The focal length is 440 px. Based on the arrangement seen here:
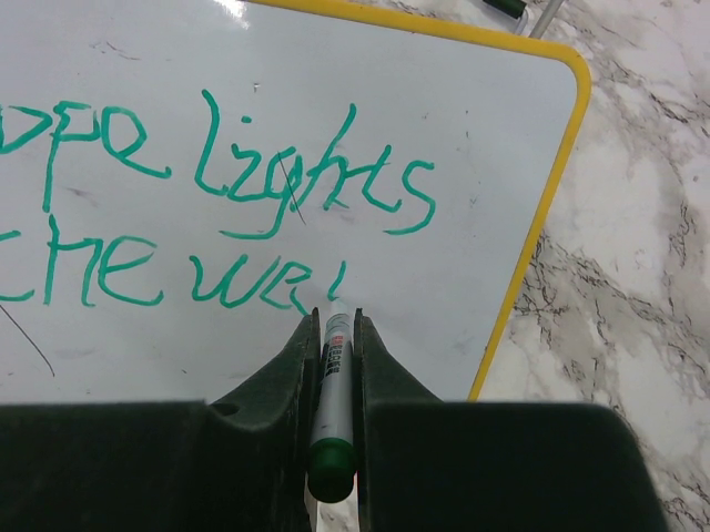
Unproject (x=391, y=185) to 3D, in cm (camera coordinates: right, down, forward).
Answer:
(1.4, -3.6, 18.8)

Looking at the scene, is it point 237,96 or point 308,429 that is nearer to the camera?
point 308,429

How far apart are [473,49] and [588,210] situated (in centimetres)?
15.9

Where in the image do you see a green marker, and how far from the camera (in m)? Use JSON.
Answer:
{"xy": [333, 371], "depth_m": 0.118}

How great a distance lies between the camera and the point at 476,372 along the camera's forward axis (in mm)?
244

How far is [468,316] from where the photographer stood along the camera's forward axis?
0.22 metres

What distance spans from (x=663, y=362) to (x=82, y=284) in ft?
1.10

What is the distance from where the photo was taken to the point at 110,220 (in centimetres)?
17.6

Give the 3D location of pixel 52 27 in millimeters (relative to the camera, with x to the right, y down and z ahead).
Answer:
(-102, -81, 144)

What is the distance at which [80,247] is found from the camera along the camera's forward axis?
180 millimetres

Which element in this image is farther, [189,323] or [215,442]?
[189,323]

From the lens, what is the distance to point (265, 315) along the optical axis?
20.8 cm

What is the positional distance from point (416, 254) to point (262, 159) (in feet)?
0.27

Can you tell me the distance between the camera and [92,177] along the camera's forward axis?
168 millimetres

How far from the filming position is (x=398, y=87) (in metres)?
0.17

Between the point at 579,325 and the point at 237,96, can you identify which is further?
the point at 579,325

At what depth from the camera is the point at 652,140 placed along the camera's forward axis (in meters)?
0.28

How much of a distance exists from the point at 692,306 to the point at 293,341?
0.930 feet
